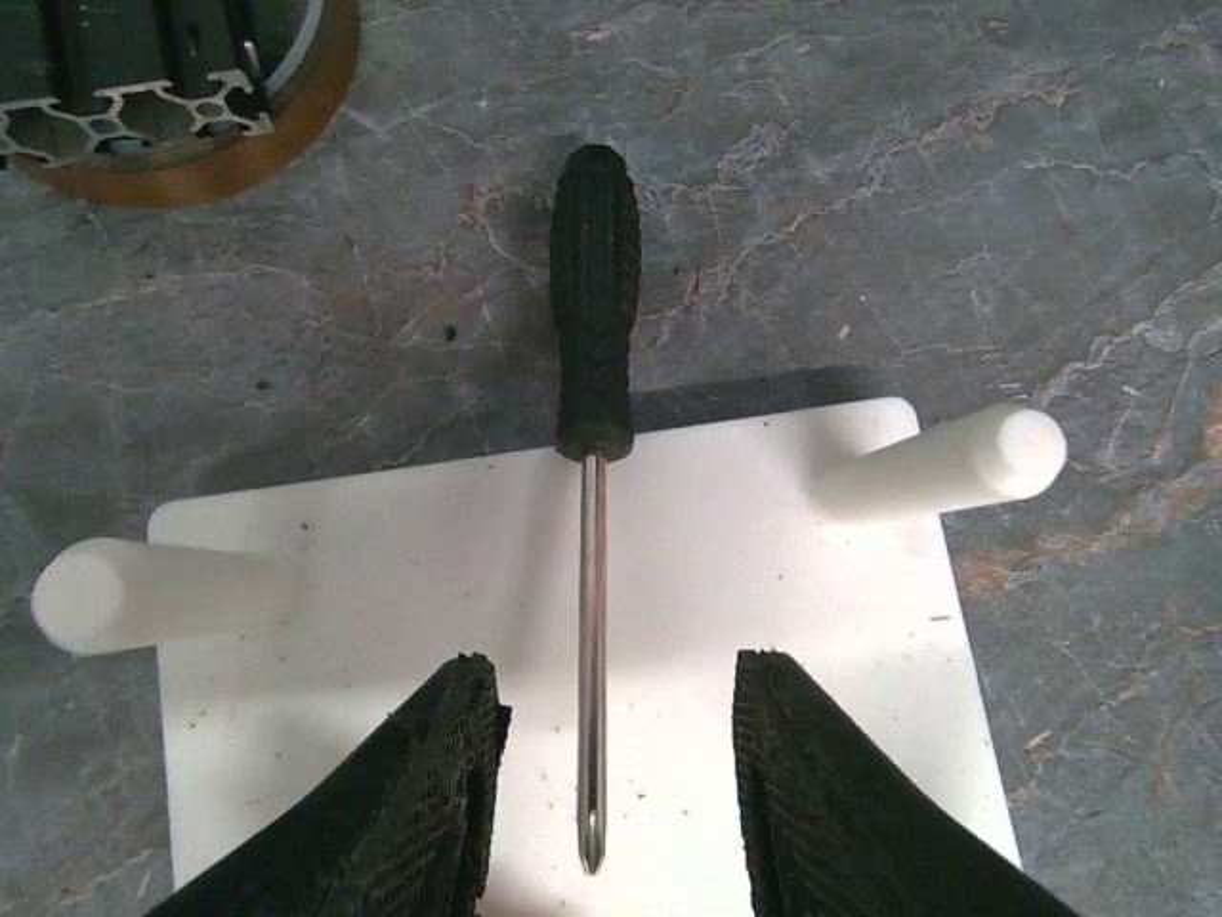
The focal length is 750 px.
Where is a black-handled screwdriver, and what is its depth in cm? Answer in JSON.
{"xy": [596, 224], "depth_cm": 15.4}
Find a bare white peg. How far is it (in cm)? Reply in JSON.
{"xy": [107, 597], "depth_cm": 9.3}
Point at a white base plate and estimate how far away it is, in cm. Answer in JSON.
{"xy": [434, 562], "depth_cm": 14.8}
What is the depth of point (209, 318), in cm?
16.7
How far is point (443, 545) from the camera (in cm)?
14.9
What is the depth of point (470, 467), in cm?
15.2
